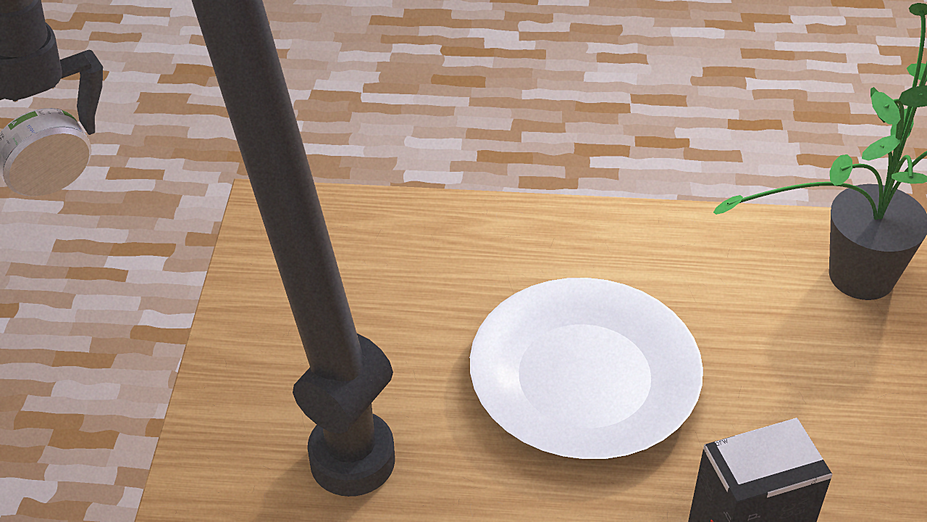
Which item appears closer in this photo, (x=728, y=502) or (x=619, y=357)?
(x=728, y=502)

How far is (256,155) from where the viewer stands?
999 millimetres

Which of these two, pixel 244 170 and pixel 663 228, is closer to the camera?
pixel 663 228

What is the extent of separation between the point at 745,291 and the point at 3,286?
1439 millimetres

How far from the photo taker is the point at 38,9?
3.577ft

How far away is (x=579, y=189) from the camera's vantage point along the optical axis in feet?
8.202

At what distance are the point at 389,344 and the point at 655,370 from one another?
0.909 ft

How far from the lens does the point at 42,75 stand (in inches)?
44.68

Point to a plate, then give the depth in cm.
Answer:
(586, 368), 135.8 cm

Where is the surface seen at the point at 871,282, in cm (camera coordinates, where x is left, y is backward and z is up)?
(-43.0, -139.7, -2.2)

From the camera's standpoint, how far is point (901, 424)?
4.302ft

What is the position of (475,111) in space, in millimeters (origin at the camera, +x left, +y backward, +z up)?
(-24, -2660, 300)

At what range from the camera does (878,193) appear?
140.7 centimetres

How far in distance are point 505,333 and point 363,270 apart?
18.7 centimetres

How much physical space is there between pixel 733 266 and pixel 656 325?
138mm

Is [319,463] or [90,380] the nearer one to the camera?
[319,463]

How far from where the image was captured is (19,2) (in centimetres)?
106.7

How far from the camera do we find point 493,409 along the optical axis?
1.302m
